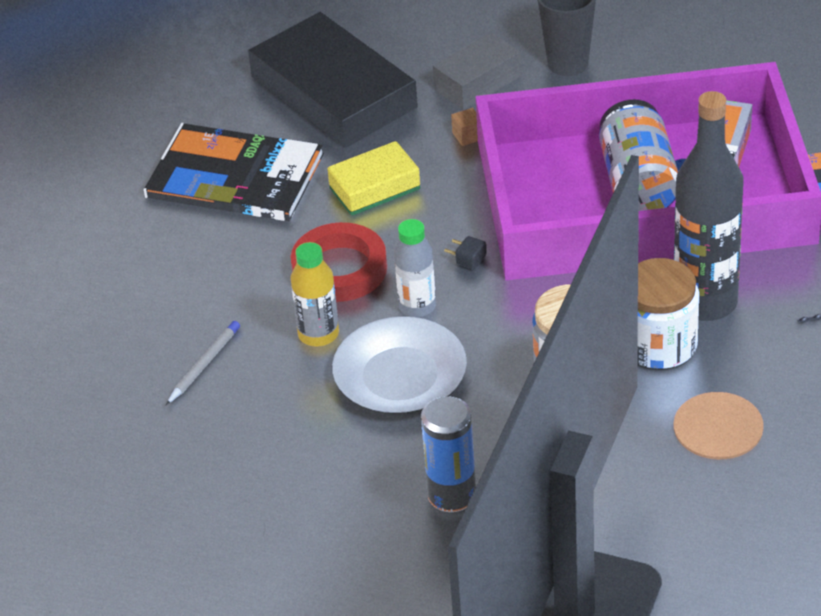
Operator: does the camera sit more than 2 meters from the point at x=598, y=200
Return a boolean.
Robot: True
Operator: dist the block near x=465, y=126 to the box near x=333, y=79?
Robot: 0.19 meters.
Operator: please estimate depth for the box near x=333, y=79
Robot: 3.15 meters.
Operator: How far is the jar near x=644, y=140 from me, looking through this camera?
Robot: 2.96 meters.
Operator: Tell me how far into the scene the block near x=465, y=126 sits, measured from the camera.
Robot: 3.09 meters.
